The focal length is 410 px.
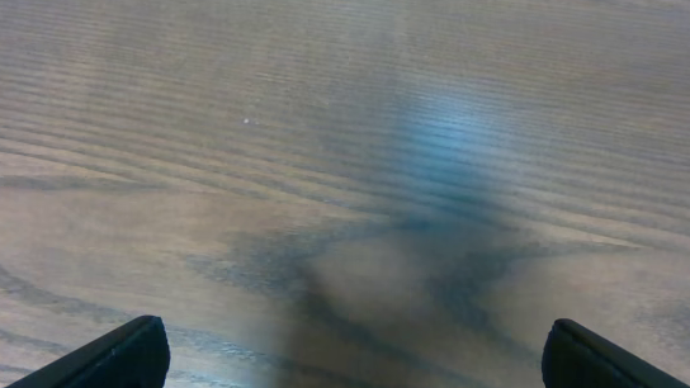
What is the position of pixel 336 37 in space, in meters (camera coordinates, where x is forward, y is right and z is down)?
(0.265, -0.005, -0.101)

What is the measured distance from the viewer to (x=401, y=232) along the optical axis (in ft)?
0.694

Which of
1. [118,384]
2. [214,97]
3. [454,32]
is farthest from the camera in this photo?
[454,32]

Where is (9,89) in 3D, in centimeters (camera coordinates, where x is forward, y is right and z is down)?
(24.8, -20.1, -6.3)

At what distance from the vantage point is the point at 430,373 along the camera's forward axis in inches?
7.27

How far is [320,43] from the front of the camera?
0.864 feet

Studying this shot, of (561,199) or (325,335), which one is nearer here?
(325,335)

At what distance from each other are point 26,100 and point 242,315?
187mm

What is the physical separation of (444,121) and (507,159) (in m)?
0.042

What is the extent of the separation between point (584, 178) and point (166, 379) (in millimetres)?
234

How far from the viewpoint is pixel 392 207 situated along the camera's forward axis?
0.217 metres

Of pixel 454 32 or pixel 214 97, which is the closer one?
pixel 214 97

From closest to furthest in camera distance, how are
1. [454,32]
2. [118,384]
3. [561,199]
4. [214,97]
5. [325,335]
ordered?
[118,384] → [325,335] → [561,199] → [214,97] → [454,32]

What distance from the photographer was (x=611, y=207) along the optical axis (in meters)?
0.217

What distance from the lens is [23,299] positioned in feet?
0.648

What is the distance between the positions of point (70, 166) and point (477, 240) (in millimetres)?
223

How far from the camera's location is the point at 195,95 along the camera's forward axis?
246 mm

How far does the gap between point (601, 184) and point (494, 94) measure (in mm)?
79

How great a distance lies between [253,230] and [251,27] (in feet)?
0.460

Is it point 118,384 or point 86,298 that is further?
point 86,298

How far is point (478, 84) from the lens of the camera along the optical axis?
9.86 inches

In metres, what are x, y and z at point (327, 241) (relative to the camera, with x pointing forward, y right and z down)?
(0.210, -0.009, 0.024)

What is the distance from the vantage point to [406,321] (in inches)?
7.64
